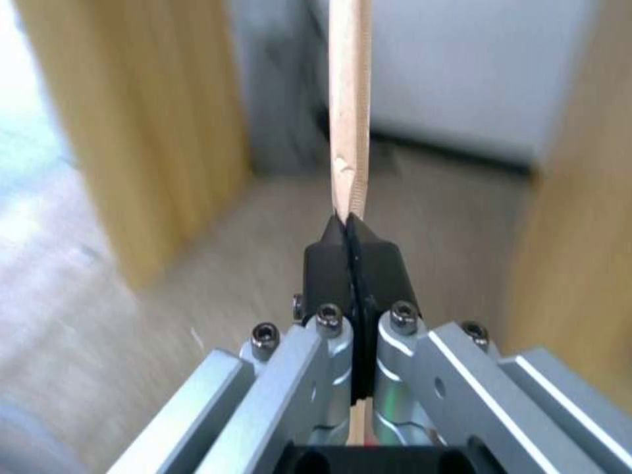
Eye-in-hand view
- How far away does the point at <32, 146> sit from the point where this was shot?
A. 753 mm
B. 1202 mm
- B.
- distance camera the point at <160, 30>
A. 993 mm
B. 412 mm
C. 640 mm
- C.
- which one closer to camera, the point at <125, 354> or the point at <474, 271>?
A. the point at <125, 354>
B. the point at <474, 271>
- A.
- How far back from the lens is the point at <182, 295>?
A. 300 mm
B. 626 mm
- B.
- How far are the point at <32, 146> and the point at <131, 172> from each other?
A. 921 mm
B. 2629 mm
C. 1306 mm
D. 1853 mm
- A.
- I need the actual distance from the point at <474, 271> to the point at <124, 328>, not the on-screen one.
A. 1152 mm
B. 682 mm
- B.
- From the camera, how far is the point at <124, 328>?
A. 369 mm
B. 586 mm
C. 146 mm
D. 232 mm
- B.
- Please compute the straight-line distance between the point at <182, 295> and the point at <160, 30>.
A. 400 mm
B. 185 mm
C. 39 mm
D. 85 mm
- A.
